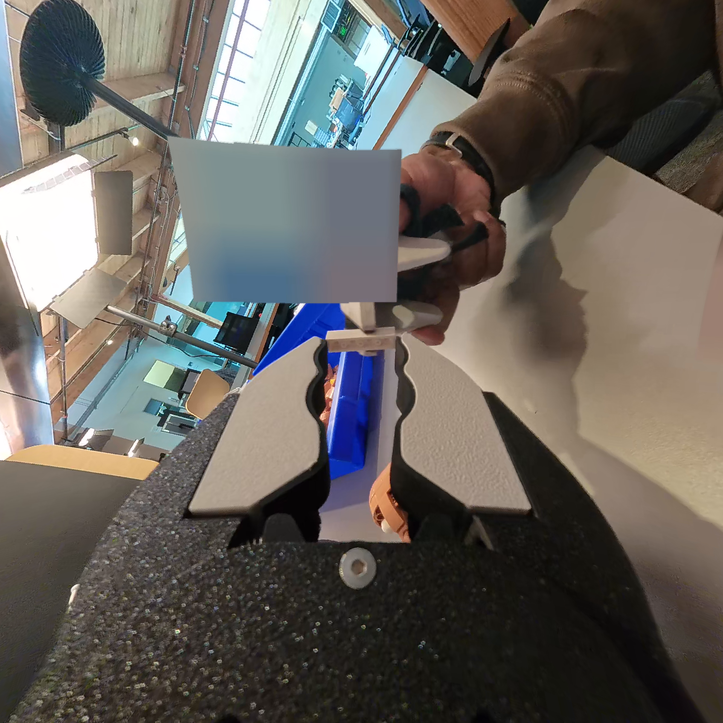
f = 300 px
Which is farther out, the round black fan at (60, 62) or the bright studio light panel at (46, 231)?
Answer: the round black fan
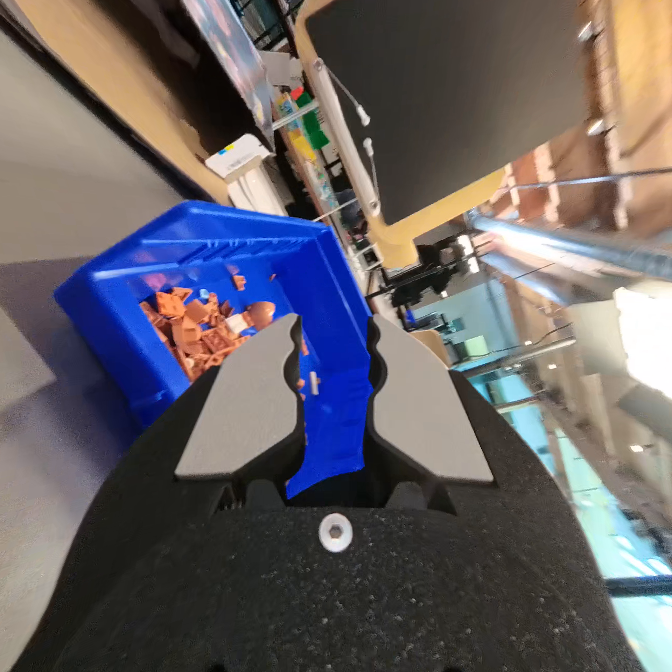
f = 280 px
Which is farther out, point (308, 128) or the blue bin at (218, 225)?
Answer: point (308, 128)
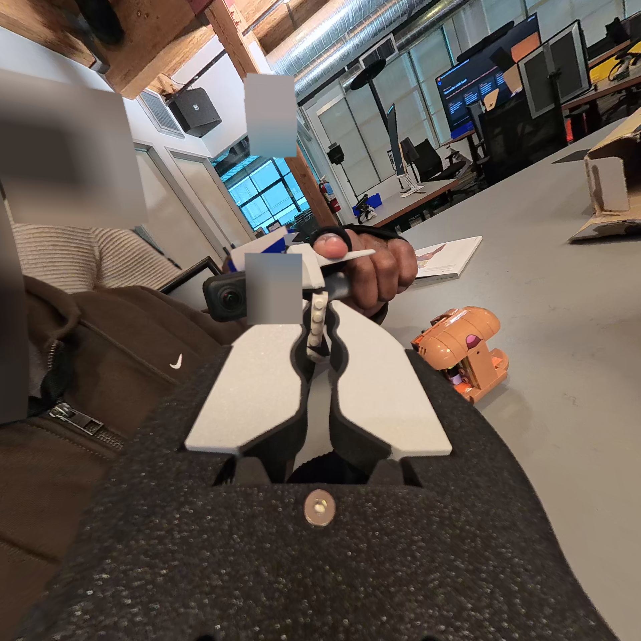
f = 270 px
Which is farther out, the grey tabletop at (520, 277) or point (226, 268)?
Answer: point (226, 268)
